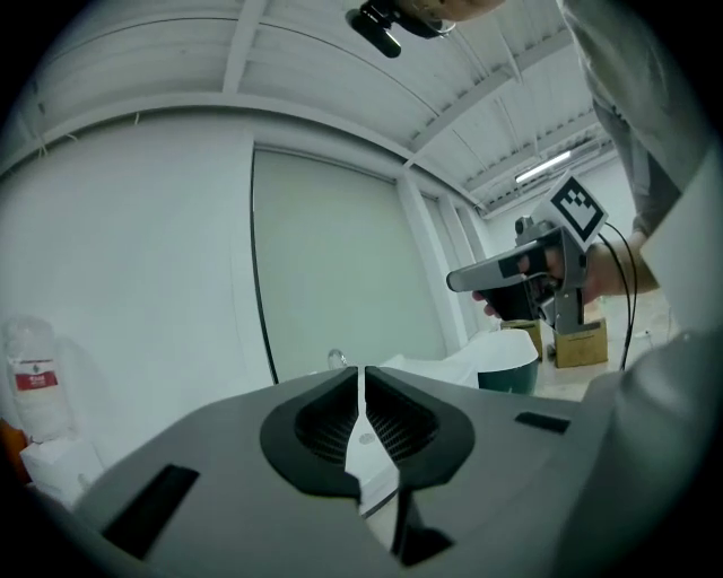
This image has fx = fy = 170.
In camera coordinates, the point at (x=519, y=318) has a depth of 0.17 meters.
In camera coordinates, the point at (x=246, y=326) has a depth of 0.63 meters.
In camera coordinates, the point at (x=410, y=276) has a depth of 1.56 meters.
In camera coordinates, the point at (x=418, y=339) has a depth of 1.41 meters.
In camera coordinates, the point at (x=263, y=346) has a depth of 0.65 meters.
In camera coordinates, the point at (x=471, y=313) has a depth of 2.17 meters.
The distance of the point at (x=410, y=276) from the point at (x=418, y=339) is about 0.58 meters.
